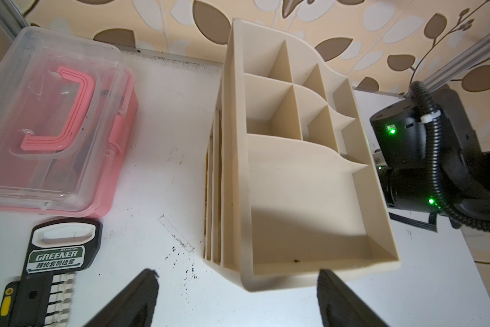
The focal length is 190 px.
distance, fingertips to the beige organizer at (297, 218) - 10.4 centimeters
